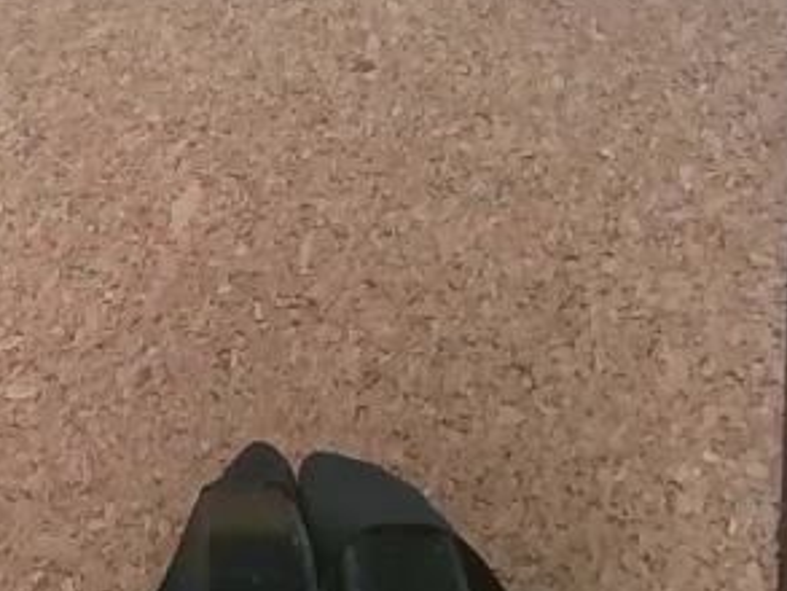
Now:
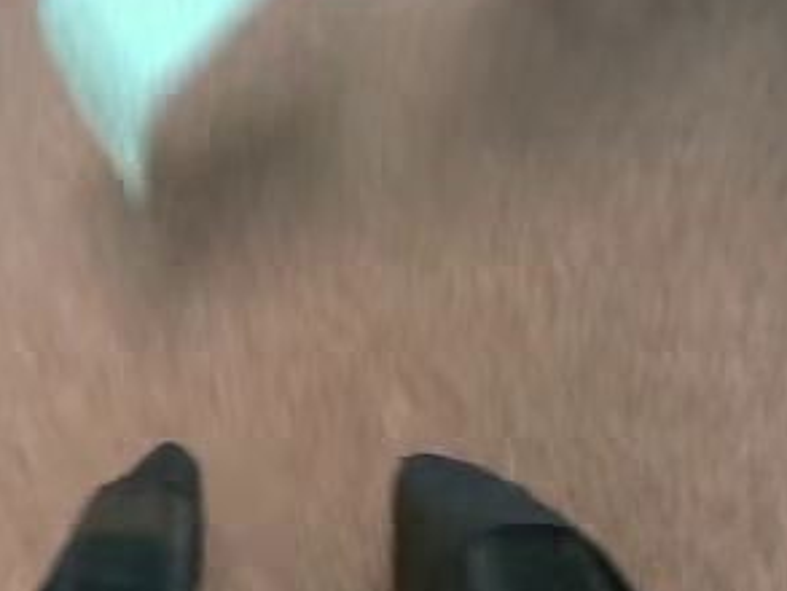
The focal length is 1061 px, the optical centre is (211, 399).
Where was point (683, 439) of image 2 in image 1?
[494, 216]
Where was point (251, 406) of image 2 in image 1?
[35, 199]
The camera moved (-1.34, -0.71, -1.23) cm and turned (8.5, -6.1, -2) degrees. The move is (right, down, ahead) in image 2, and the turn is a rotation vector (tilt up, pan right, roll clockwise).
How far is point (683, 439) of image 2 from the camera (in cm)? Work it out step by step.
In image 1: (494, 216)
Lens distortion: small
With the camera's turn undone = (494, 216) rotated by (-8.5, 6.1, 2) degrees = (618, 384)
Shift in x = 618 - 683 = -65 px
Pixels from centre = 618 - 211 = 407 px
Depth = (focal length * move right - pixels from centre * move ahead) / shift = (1061 * (-1.34) - 407 * (-1.23)) / (-65) = (-1421.74 - (-500.61)) / (-65) = -921.13 / (-65) = 14.2 cm
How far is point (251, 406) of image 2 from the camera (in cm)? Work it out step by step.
In image 1: (35, 199)
Lens distortion: small
With the camera's turn undone = (35, 199) rotated by (-8.5, 6.1, 2) degrees = (156, 356)
Shift in x = 156 - 251 = -95 px
Pixels from centre = 156 - 211 = -55 px
Depth = (focal length * move right - pixels from centre * move ahead) / shift = (1061 * (-1.34) - (-55) * (-1.23)) / (-95) = (-1421.74 - 67.65) / (-95) = -1489.39 / (-95) = 15.7 cm
